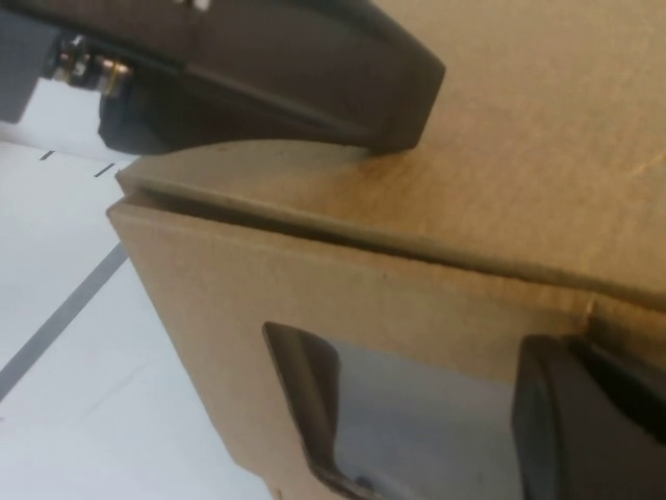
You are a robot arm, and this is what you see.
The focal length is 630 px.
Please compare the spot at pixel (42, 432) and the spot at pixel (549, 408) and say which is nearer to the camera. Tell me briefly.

Looks like the spot at pixel (549, 408).

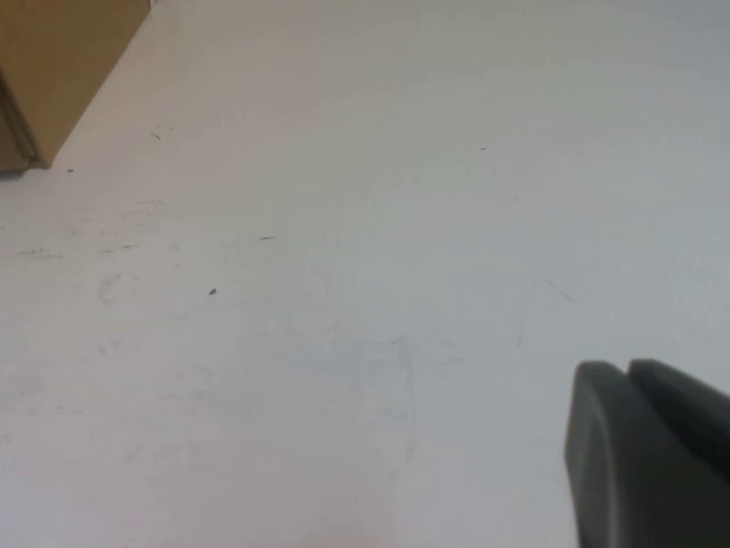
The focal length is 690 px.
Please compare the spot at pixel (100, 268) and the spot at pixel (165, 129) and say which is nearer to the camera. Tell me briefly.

Looks like the spot at pixel (100, 268).

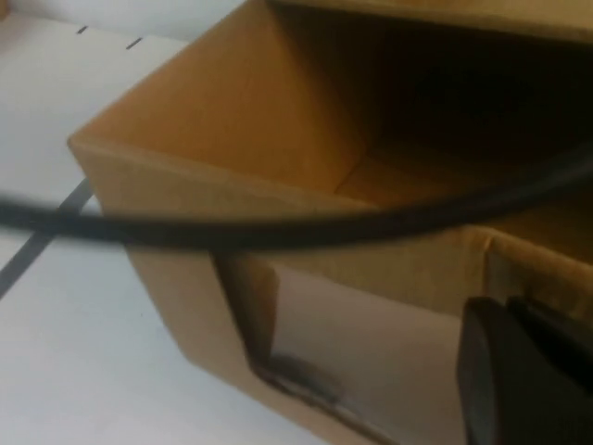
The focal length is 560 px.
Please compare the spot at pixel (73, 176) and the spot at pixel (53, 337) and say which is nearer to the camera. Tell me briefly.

Looks like the spot at pixel (53, 337).

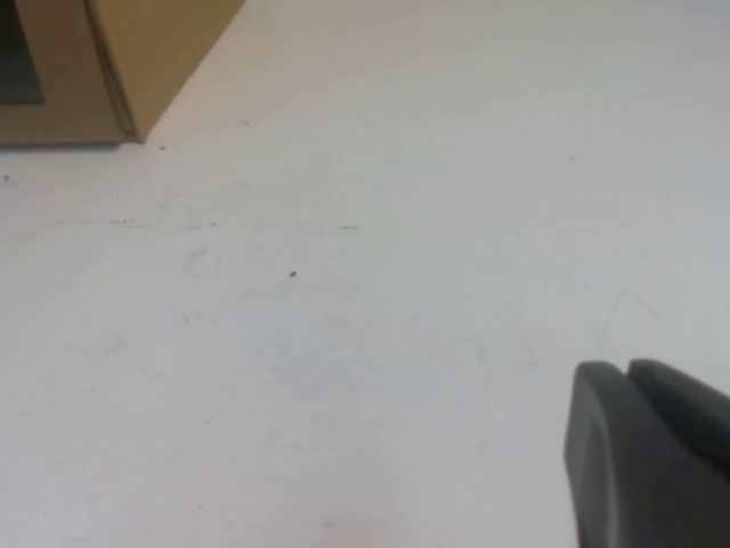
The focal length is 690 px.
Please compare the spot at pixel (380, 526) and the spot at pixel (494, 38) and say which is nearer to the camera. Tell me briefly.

Looks like the spot at pixel (380, 526).

